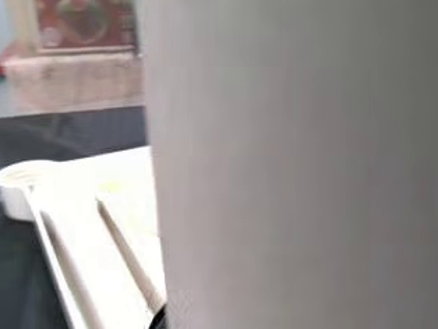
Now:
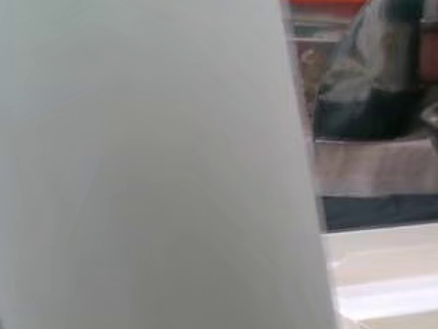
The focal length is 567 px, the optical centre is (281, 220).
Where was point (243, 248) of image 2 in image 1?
out of view
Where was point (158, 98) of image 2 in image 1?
out of view
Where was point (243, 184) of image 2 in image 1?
out of view
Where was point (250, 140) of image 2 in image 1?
out of view
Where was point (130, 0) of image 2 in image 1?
out of view
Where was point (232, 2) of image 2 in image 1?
out of view
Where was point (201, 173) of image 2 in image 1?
out of view
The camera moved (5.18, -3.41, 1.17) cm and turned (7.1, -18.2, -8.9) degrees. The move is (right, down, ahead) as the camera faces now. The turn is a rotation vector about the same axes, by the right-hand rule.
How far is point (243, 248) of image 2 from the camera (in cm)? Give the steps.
In image 1: out of view, so can't triangulate
Depth by eye ≈ 5.1 cm
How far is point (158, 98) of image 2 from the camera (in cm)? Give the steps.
In image 1: out of view, so can't triangulate
Depth by eye ≈ 4.7 cm
